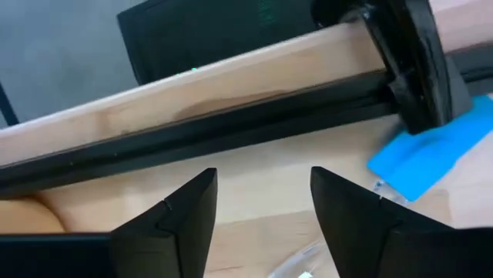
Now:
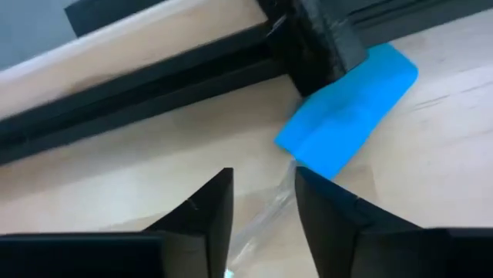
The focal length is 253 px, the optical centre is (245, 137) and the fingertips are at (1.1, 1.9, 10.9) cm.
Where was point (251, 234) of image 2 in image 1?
[323, 249]
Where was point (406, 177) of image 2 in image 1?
[483, 202]
